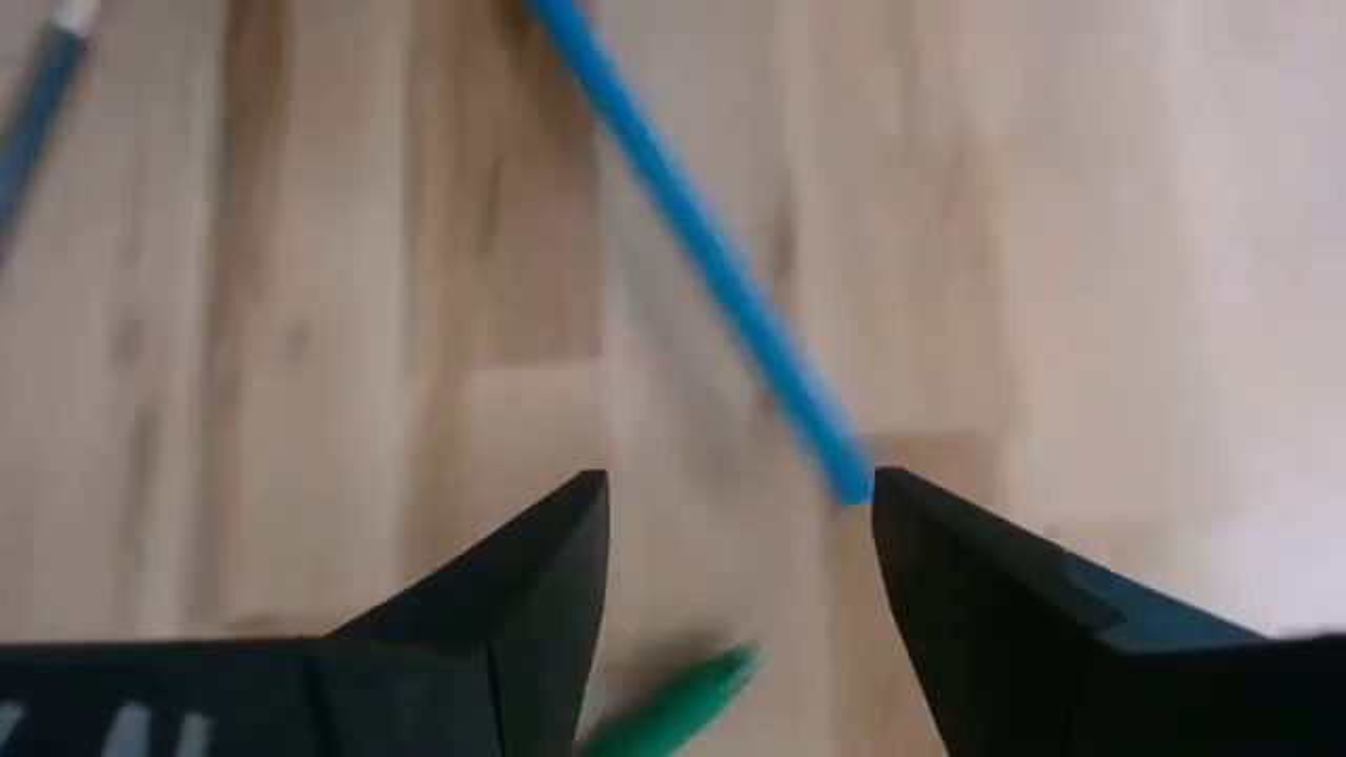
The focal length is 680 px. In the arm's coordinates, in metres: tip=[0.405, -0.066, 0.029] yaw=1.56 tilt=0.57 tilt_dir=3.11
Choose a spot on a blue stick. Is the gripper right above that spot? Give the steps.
Blue stick: pixel (810, 406)
Going straight down, the gripper lands at: (734, 502)
Error right in the picture ≈ 0.017 m
Error up in the picture ≈ 0.020 m
Picture right, in the arm's axes = (cos(yaw), sin(yaw)) = (cos(1.56), sin(1.56)) = (0.011, 1.000)
Picture up, in the arm's axes = (-sin(yaw), cos(yaw)) = (-1.000, 0.011)
Move = error right × picture right + error up × picture up = 0.017 × (0.011, 1.000) + 0.020 × (-1.000, 0.011) = (-0.020, 0.017) m
New position = tip + move = (0.405, -0.066) + (-0.020, 0.017) = (0.385, -0.049) m
Distance to move = √((-0.020)² + 0.017²) = 0.026 m
Lined up (within 0.02 m)? 0.026 ≥ 0.02, so no
